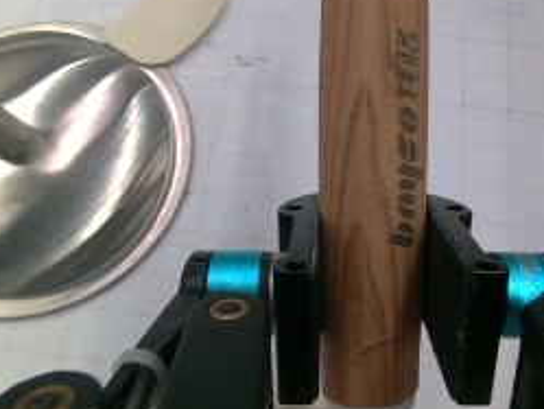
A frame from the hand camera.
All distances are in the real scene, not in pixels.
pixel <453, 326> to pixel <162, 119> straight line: 18.4 centimeters
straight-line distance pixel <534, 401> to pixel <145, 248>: 17.5 centimeters
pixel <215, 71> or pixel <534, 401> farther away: pixel <215, 71>
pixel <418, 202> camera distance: 8.9 centimeters
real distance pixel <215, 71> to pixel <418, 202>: 17.5 centimeters
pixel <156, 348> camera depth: 7.0 centimeters
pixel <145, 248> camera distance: 21.3 centimeters
